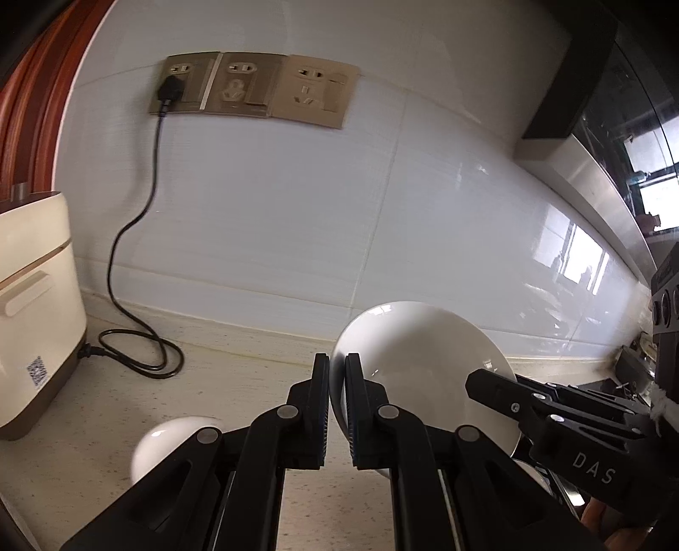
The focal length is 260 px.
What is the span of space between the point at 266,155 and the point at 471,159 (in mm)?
252

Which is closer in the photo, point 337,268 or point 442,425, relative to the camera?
point 442,425

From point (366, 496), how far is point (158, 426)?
0.21 metres

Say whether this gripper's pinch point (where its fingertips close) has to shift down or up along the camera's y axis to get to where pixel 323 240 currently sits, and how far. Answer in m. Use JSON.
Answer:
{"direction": "up", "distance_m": 0.094}

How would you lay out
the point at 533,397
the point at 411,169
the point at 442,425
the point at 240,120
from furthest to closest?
the point at 411,169 > the point at 240,120 > the point at 442,425 > the point at 533,397

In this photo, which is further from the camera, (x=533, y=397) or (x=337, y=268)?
(x=337, y=268)

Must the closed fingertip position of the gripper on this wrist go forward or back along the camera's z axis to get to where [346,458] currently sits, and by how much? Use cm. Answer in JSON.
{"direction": "forward", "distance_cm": 10.2}

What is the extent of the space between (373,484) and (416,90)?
0.44 meters

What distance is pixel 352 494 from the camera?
0.19 metres

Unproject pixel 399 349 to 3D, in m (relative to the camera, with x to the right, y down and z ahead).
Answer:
(0.038, 0.035, 0.153)

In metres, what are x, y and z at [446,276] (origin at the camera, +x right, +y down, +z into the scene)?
(0.152, -0.020, 0.338)

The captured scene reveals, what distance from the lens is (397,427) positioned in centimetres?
6.9

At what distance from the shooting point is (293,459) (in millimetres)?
65

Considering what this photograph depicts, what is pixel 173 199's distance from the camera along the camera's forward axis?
25.9 cm

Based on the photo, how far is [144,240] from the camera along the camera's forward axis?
27.3cm

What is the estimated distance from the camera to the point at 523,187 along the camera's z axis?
29.2 cm

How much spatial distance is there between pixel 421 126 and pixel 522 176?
17.7 cm

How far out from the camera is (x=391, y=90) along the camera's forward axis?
9.11 inches

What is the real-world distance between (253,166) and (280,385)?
26.3cm

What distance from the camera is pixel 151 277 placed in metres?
0.29

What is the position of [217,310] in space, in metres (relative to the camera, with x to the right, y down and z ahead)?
(-0.156, 0.025, 0.323)

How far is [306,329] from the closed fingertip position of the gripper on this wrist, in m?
0.22

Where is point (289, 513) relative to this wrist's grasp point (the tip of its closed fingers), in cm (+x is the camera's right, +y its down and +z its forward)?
(-4.0, 15.5, 3.1)

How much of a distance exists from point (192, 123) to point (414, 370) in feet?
1.10

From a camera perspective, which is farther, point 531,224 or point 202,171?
point 531,224

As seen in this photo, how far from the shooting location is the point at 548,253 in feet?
1.13

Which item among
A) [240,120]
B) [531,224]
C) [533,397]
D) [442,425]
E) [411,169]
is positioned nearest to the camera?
[533,397]
